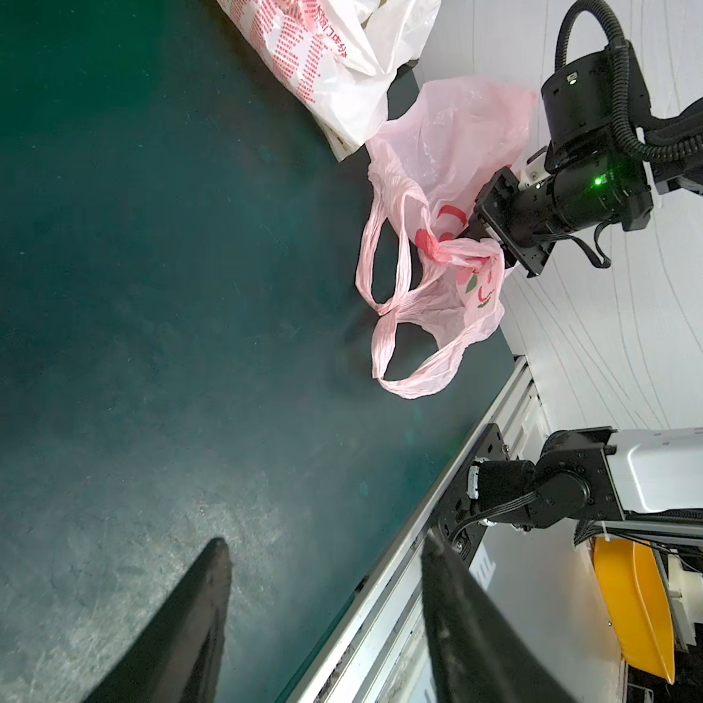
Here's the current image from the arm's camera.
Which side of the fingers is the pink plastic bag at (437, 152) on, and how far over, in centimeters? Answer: 11.8 cm to the right, roughly.
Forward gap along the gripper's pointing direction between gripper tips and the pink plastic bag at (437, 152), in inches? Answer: About 15.9 in along the axis.
